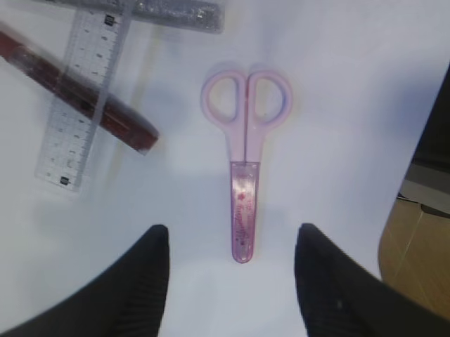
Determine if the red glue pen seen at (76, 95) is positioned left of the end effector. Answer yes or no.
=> yes
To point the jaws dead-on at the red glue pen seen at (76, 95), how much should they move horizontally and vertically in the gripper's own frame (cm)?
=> left 9.3 cm / up 3.2 cm
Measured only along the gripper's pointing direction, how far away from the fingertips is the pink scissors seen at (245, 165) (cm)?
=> 9.4 cm
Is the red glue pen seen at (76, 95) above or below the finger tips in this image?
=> above
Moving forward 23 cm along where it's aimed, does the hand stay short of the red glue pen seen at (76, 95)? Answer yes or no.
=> no
